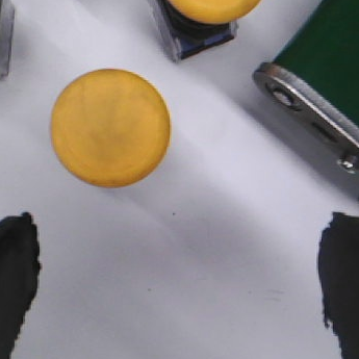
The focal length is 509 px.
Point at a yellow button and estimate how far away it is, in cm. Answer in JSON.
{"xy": [111, 126], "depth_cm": 16.0}
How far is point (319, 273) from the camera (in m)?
0.125
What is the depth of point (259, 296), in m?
0.238
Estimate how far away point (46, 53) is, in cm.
23.3
